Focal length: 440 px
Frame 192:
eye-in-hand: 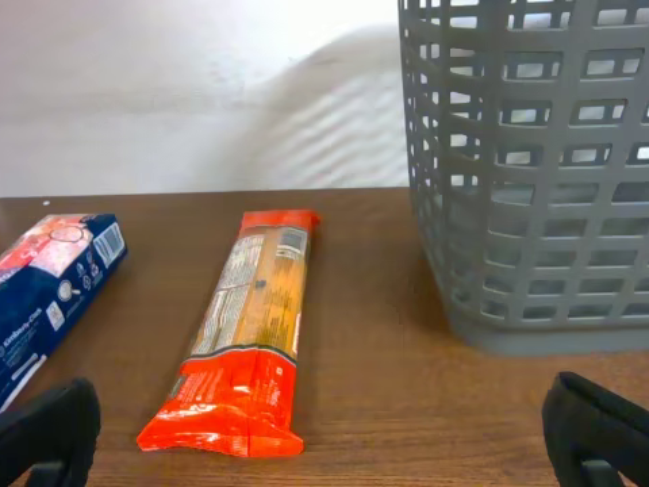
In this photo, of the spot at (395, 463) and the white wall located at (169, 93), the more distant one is the white wall located at (169, 93).
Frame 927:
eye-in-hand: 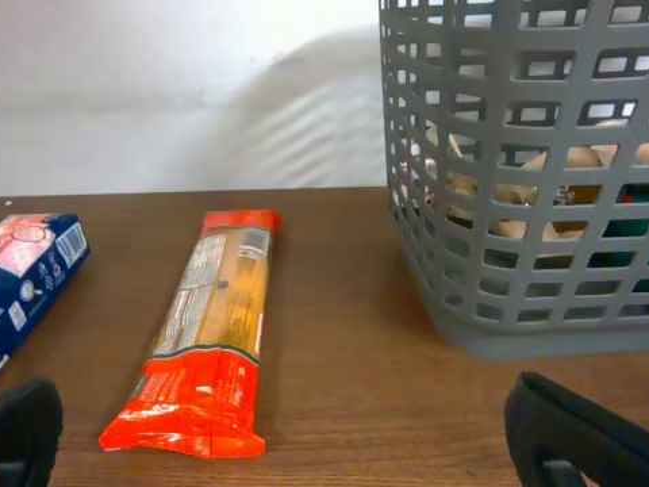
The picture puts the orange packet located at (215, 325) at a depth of 0.315 m.
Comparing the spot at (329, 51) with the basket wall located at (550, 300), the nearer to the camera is the basket wall located at (550, 300).
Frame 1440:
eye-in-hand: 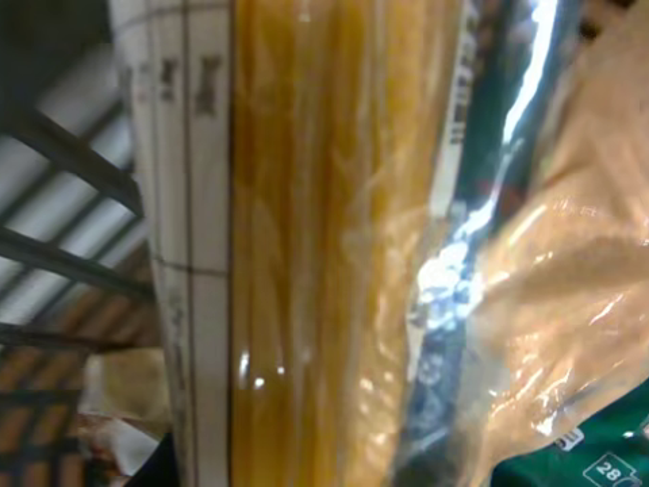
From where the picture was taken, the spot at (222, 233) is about 0.062 m away.
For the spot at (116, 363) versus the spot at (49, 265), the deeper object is the spot at (116, 363).
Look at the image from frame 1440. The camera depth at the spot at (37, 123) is 0.122 m.
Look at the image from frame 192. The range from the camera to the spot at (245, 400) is 0.266 m.
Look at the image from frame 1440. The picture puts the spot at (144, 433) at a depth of 0.220 m.
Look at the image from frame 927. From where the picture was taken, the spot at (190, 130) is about 0.579 m away.
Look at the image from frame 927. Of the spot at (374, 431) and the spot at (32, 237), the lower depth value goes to the spot at (374, 431).
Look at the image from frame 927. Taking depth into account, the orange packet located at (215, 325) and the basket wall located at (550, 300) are 0.228 m apart.
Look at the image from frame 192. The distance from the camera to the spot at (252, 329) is 0.317 m.
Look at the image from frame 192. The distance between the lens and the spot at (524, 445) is 0.267 m.
